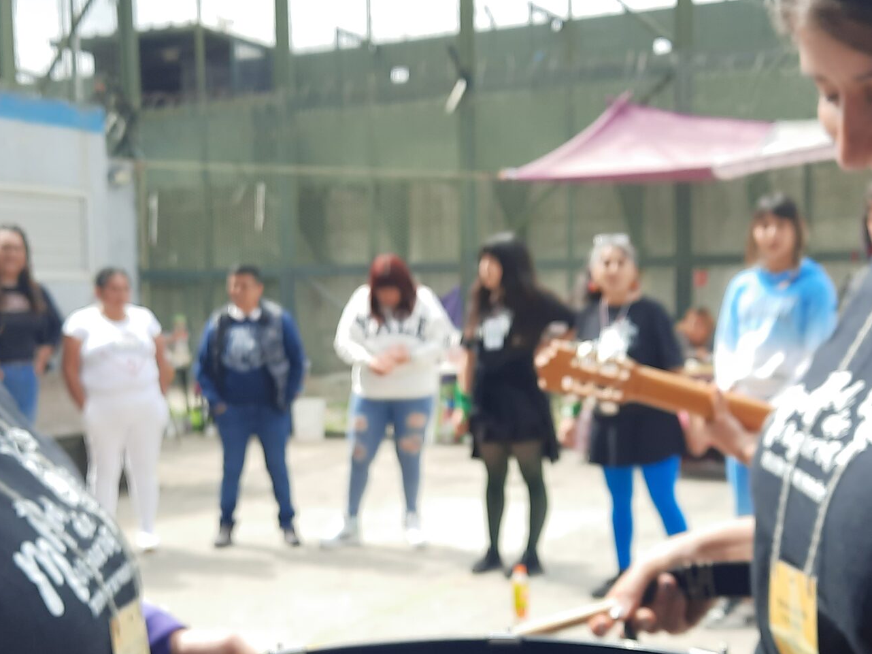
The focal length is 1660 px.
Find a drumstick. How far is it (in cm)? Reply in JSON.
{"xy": [562, 618], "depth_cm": 153.3}
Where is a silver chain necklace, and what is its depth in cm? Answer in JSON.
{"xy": [849, 361], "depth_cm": 124.3}
